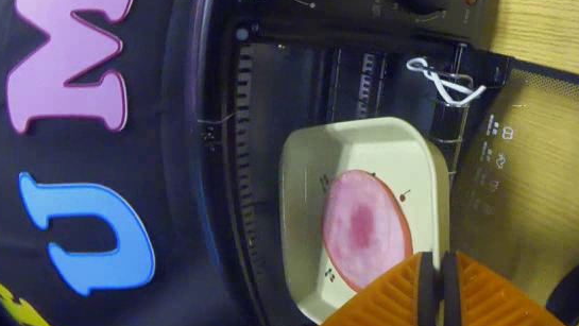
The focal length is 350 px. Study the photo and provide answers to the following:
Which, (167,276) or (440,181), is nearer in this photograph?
(440,181)

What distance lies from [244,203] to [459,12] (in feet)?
0.598

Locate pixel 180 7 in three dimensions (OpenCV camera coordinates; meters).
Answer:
(-0.247, -0.320, 0.606)

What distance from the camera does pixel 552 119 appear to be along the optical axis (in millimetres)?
174

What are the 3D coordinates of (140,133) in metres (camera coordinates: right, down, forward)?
(-0.319, -0.054, 0.678)

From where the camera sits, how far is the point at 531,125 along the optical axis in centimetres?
19.1

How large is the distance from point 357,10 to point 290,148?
0.392 ft

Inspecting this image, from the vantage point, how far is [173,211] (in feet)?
2.493

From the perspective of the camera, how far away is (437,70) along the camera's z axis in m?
0.181

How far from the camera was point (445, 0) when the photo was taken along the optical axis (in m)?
0.152

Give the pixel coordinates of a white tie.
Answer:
(443,83)

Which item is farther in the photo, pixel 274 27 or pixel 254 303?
pixel 254 303

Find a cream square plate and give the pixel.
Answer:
(358, 147)

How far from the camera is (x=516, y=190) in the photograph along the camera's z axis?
0.212m

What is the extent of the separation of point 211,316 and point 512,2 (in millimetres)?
966

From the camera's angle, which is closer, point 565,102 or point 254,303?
point 565,102

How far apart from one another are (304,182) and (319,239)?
47 millimetres

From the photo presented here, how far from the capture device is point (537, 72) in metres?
0.145

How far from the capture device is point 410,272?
128mm
